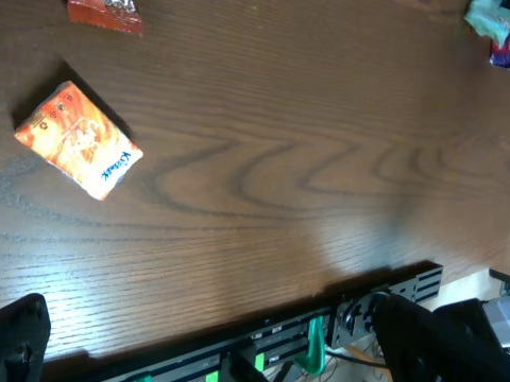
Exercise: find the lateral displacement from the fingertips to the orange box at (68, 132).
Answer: 0.096 metres to the left
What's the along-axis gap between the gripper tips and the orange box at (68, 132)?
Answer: 0.156 metres
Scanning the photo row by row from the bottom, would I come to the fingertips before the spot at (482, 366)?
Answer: no
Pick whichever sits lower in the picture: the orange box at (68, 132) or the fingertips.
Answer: the fingertips
